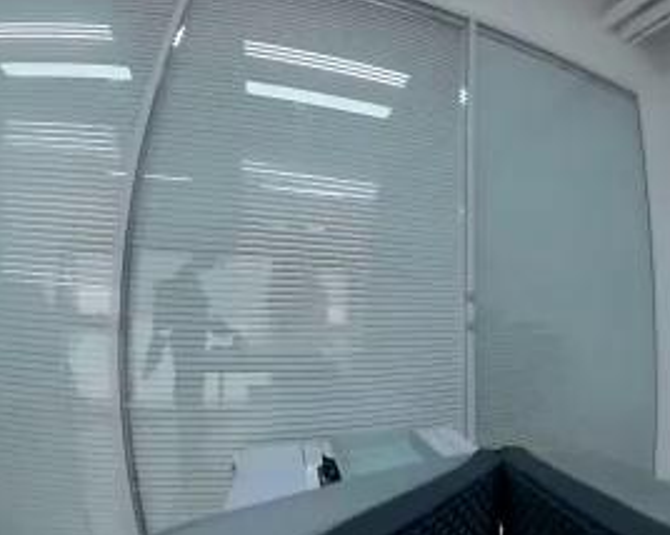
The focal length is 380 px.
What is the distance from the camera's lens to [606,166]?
1393mm

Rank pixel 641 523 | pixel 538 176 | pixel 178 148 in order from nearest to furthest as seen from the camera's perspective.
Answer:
1. pixel 641 523
2. pixel 178 148
3. pixel 538 176

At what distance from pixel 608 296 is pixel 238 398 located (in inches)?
57.78

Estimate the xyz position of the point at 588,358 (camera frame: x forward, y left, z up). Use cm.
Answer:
(127.6, -100.1, -39.7)

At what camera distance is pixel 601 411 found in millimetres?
1262

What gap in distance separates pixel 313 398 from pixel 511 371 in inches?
27.13

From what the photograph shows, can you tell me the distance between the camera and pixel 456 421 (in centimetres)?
120.0

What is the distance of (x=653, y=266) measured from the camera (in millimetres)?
1371

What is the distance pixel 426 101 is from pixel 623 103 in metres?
1.16

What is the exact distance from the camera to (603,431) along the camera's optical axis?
1253mm

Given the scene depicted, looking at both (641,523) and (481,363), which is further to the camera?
(481,363)

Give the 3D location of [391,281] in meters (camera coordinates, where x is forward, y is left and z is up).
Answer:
(1.228, -0.175, -0.044)

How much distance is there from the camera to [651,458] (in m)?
1.27

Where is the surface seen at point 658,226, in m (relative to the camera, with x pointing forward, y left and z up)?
(1.381, -1.556, 0.219)

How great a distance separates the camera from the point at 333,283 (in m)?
1.21

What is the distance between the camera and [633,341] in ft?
4.32

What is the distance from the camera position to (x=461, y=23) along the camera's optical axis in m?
1.37

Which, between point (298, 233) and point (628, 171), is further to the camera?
point (628, 171)

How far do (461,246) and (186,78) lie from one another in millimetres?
1058

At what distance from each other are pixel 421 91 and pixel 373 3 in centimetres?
41.0

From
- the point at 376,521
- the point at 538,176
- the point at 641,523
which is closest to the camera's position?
the point at 641,523

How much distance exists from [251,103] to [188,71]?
0.772 feet

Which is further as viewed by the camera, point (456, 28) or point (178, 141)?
point (456, 28)
